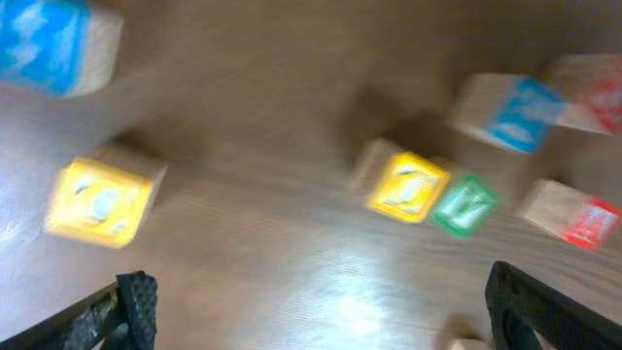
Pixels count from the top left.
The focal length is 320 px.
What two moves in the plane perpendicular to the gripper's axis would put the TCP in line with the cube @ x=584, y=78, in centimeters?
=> Move 14.3 cm right and 4.6 cm up.
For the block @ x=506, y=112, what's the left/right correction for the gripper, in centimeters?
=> It comes to 9.5 cm right.
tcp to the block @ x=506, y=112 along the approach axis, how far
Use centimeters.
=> Approx. 7.8 cm.
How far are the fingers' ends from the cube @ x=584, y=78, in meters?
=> About 0.179 m from the cube @ x=584, y=78.
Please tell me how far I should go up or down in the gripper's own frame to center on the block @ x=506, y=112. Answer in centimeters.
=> Move the gripper 3.3 cm up.
